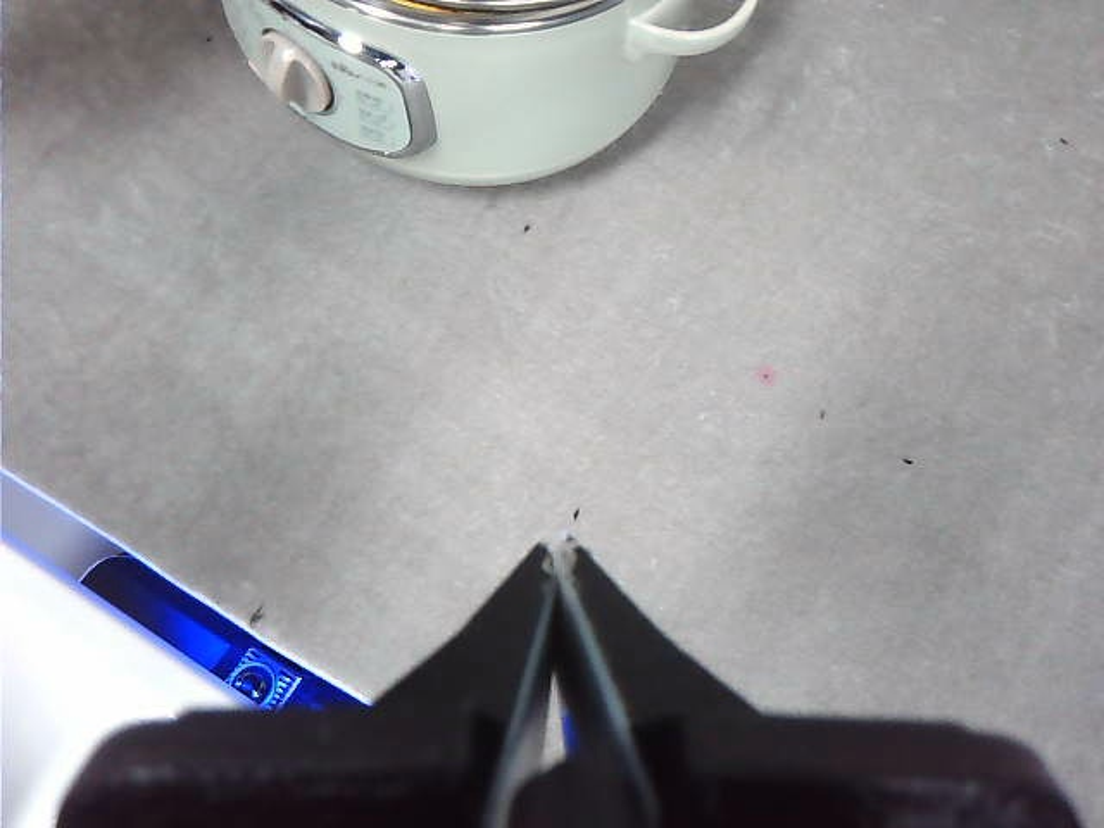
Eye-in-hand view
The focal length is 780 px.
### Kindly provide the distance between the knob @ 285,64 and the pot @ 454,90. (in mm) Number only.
74

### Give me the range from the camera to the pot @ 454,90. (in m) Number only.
0.347

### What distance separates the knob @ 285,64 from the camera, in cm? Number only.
34.4

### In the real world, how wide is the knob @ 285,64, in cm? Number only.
2.4

